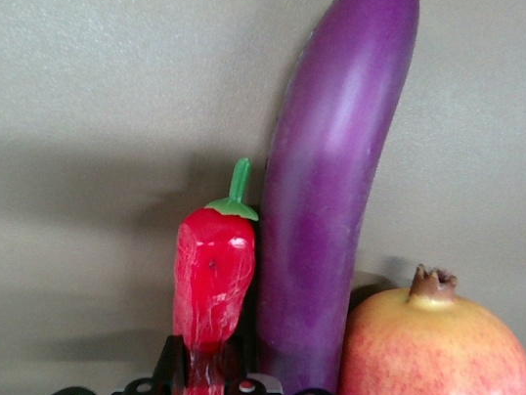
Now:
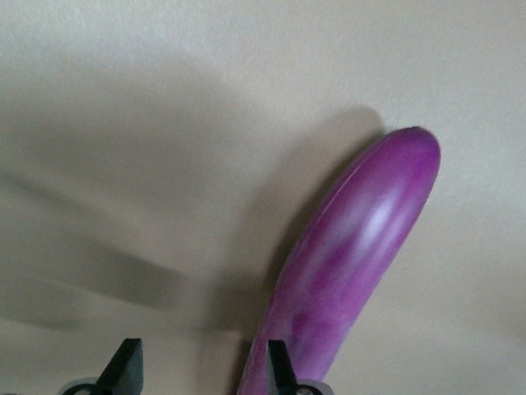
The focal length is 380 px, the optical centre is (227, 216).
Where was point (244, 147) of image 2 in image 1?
[231, 69]
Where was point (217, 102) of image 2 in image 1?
[187, 26]
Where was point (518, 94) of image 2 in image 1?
out of view
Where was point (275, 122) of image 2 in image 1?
[255, 34]
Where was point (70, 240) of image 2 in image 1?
[78, 212]
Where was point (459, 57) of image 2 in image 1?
out of view
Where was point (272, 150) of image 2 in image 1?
[261, 65]
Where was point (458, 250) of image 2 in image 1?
[514, 138]
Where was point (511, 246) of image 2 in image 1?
out of view
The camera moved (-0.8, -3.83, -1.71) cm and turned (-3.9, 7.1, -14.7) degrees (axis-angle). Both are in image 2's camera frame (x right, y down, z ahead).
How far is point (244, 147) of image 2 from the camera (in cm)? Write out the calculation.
Same point in image 1: (231, 69)
Lens distortion: small
Corrected for the turn = (231, 69) rotated by (3.9, -7.1, 14.7) degrees = (225, 39)
Shift in y = 39 − 147 = -108 px
Pixels from centre = 39 − 216 = -177 px
Depth = (focal length × move down − pixels from centre × move ahead) ÷ shift = (380 × (-3.83) − (-177) × (-1.71)) ÷ (-108) = (-1455.4 − 302.67) ÷ (-108) = -1758.07 ÷ (-108) = 16.3 cm
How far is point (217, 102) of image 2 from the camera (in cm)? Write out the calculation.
Same point in image 1: (187, 26)
Lens distortion: small
Corrected for the turn = (187, 26) rotated by (3.9, -7.1, 14.7) degrees = (193, -20)
Shift in y = -20 − 102 = -122 px
Pixels from centre = -20 − 216 = -236 px
Depth = (focal length × move down − pixels from centre × move ahead) ÷ shift = (380 × (-3.83) − (-236) × (-1.71)) ÷ (-122) = (-1455.4 − 403.56) ÷ (-122) = -1858.96 ÷ (-122) = 15.2 cm
